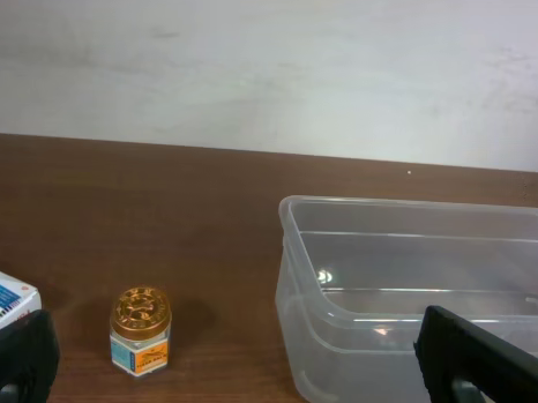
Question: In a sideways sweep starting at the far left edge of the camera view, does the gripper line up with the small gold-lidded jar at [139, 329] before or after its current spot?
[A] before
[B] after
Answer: A

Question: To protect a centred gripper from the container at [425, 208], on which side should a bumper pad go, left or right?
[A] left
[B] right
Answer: B

